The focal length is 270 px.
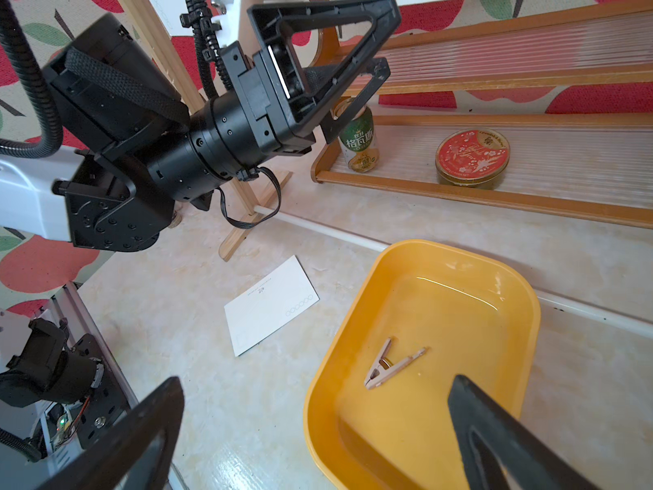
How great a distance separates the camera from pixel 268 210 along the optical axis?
0.532 m

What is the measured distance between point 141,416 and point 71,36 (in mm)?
774

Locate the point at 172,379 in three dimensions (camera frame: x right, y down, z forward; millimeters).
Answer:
(-54, 44, 94)

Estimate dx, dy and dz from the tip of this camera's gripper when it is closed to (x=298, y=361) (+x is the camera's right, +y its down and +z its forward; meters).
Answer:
(-0.035, 0.096, 0.272)

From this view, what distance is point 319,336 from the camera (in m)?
0.380

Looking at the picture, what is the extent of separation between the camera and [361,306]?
1.069 ft

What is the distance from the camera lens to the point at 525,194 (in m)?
0.384

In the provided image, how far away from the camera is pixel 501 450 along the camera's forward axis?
0.070 metres

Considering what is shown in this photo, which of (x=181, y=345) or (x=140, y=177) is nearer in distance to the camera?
(x=140, y=177)

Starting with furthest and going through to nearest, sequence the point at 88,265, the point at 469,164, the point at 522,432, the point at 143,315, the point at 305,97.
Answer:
the point at 88,265
the point at 143,315
the point at 469,164
the point at 305,97
the point at 522,432

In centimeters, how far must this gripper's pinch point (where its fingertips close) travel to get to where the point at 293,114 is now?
14.2

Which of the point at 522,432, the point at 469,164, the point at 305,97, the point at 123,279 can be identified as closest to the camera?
the point at 522,432

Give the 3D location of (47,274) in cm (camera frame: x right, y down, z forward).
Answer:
(-65.1, 6.3, 60.6)

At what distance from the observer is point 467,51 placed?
1.254 feet

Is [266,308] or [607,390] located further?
[266,308]

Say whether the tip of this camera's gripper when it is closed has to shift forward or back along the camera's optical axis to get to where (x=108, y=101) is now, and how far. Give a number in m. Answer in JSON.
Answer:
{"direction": "forward", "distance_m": 0.057}

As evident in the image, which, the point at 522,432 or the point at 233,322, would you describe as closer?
the point at 522,432

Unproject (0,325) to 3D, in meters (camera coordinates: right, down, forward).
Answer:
(-0.398, 0.091, 0.317)

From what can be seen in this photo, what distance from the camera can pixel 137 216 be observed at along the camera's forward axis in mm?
193

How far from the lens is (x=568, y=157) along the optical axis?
16.53 inches

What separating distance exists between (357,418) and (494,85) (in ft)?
1.261

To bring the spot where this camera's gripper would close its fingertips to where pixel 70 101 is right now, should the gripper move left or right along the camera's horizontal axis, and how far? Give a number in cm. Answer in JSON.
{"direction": "left", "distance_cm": 14.4}

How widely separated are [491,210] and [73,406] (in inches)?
27.17

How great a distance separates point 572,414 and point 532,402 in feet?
0.095

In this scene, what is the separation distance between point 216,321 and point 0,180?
321 mm

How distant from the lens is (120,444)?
0.068 meters

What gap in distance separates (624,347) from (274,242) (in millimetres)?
454
